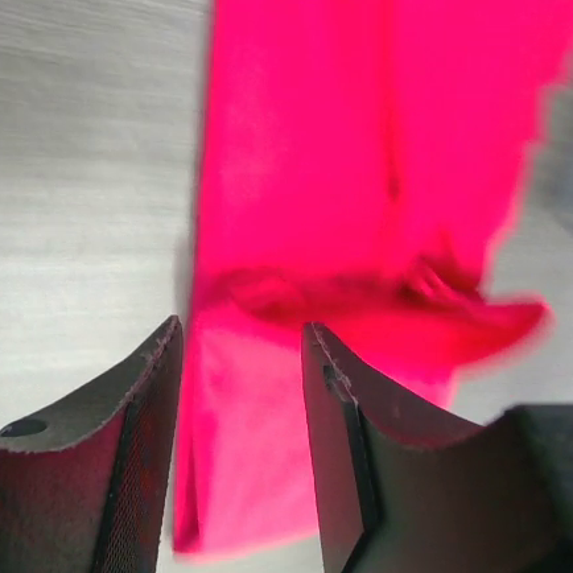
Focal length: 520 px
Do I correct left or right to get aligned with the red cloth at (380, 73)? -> From what I can see, right.
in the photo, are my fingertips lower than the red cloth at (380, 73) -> Yes.
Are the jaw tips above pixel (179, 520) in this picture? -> Yes.
